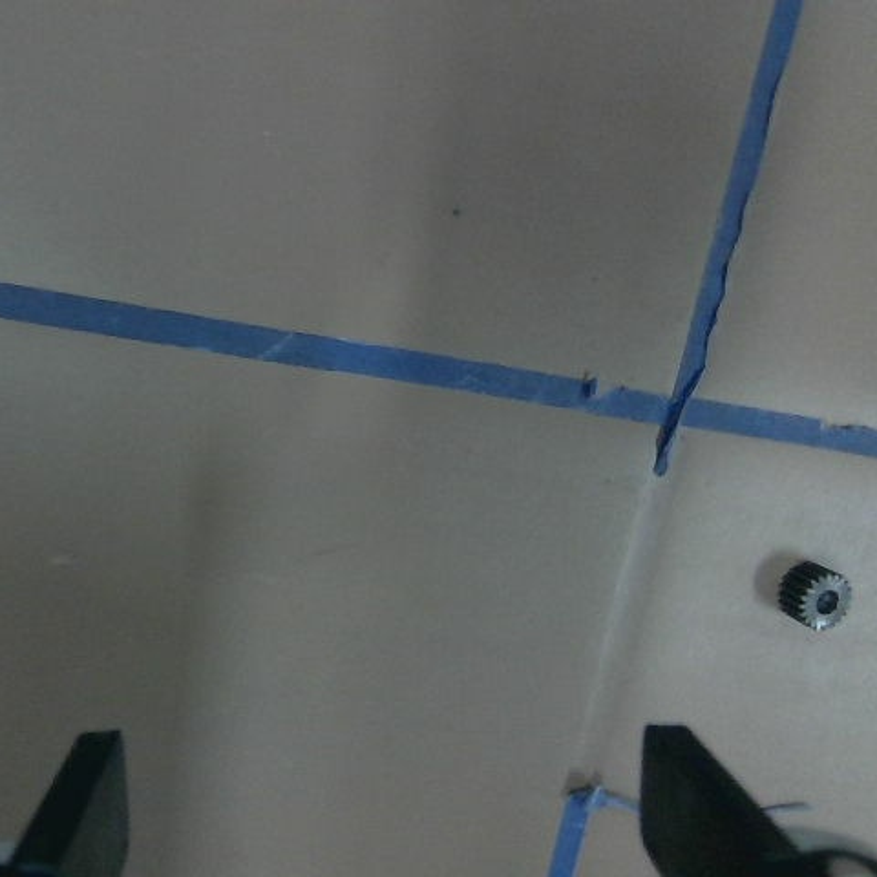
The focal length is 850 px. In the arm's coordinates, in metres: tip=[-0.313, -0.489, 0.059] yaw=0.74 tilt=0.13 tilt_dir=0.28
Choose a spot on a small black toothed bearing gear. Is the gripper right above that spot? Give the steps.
Small black toothed bearing gear: pixel (812, 594)
Spot straight below the gripper: (317, 588)
Gap right in the picture ≈ 0.163 m
Gap up in the picture ≈ -0.012 m
Picture right, in the arm's axes = (cos(yaw), sin(yaw)) = (cos(0.74), sin(0.74)) = (0.738, 0.674)
Picture up, in the arm's axes = (-sin(yaw), cos(yaw)) = (-0.674, 0.738)
Move = gap right × picture right + gap up × picture up = 0.163 × (0.738, 0.674) + (-0.012) × (-0.674, 0.738) = (0.128, 0.101) m
New position = tip + move = (-0.313, -0.489) + (0.128, 0.101) = (-0.185, -0.388) m
Length of the move = √(0.128² + 0.101²) = 0.163 m
Lined up (within 0.02 m)? 0.163 ≥ 0.02, so no
